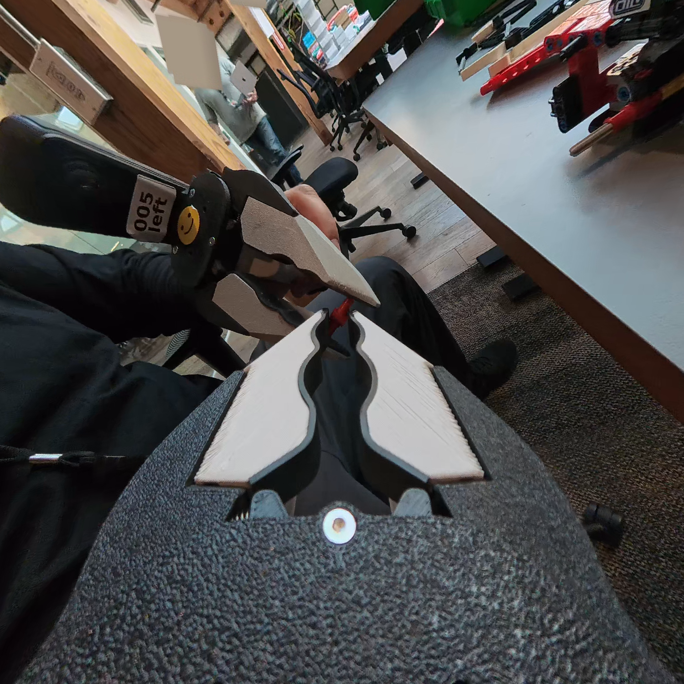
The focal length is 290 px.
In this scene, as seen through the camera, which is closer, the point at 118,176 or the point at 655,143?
the point at 655,143

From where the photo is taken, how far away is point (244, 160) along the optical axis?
12.572 ft

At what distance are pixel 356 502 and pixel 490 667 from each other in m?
0.231

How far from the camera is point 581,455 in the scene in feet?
1.998

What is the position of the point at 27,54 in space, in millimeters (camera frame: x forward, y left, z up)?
(595, 652, 596)

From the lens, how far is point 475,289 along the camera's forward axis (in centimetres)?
103.9

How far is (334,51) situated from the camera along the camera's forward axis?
3.308 metres

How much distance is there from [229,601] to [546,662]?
0.044 metres

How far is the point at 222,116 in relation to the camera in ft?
11.374

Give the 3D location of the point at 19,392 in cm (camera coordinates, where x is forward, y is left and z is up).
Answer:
(20.6, 23.1, -3.6)

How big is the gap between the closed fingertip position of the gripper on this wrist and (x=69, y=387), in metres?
0.238

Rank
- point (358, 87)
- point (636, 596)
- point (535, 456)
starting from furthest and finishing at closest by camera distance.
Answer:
1. point (358, 87)
2. point (636, 596)
3. point (535, 456)

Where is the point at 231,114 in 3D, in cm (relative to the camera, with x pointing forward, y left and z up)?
(341.0, 131.0, 270.3)

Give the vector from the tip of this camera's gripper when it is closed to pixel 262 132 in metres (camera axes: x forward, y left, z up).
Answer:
(3.489, 1.015, 2.647)

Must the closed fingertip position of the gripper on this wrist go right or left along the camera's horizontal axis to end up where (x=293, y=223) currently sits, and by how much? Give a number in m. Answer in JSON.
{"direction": "left", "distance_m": 0.025}

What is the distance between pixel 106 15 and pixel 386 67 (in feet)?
8.063

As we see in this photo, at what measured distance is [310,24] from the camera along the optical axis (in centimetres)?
327.7

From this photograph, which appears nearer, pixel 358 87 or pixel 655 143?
pixel 655 143

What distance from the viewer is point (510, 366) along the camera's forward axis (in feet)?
2.536

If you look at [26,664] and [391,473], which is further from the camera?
[26,664]

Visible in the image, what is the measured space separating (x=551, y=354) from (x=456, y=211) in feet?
3.065

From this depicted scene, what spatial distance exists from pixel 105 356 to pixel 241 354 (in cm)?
162.5

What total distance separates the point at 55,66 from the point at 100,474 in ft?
2.815

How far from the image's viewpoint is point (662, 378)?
9.0 cm

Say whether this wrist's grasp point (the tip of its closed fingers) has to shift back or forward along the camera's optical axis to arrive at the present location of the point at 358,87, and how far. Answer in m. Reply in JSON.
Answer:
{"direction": "forward", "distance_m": 2.429}

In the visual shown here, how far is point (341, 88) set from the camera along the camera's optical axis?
2.650 m

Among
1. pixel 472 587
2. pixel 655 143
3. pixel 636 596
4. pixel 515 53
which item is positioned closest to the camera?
pixel 472 587
